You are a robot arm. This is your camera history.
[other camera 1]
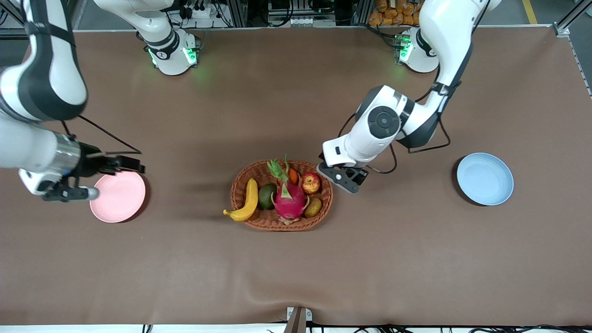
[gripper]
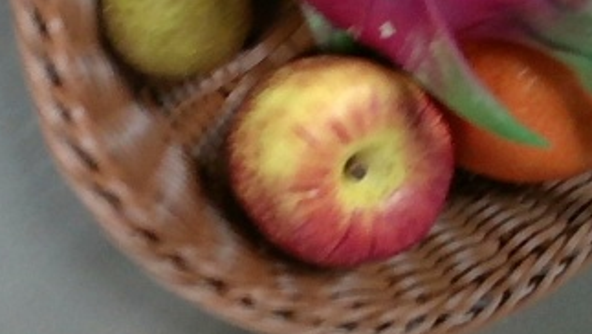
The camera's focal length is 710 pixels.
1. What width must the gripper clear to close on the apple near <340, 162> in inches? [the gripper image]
2.9
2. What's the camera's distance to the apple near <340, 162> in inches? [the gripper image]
8.7
